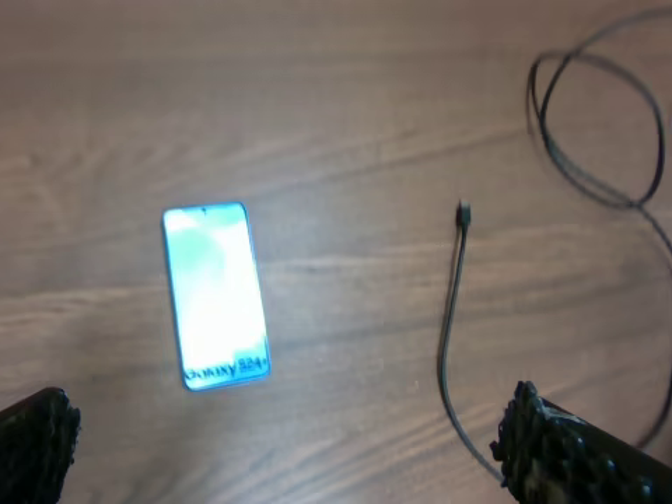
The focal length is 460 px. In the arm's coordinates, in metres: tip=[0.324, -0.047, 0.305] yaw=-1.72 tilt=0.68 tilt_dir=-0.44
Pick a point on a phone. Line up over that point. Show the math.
Phone: at (212, 261)
Going straight down, the gripper lands at: (210, 357)
Gap right in the picture ~ -0.002 m
Gap up in the picture ~ 0.084 m
Picture right, in the arm's axes = (cos(yaw), sin(yaw)) = (cos(-1.72), sin(-1.72)) = (-0.149, -0.989)
Picture up, in the arm's axes = (-sin(yaw), cos(yaw)) = (0.989, -0.149)
Move = gap right * picture right + gap up * picture up = -0.002 * (-0.149, -0.989) + 0.084 * (0.989, -0.149) = (0.083, -0.011) m
Goal = tip + move = (0.324, -0.047) + (0.083, -0.011) = (0.407, -0.058) m
Distance to move = sqrt(0.083**2 + (-0.011)**2) = 0.084 m
Lined up to begin with (within 0.02 m)? 0.084 >= 0.02, so no
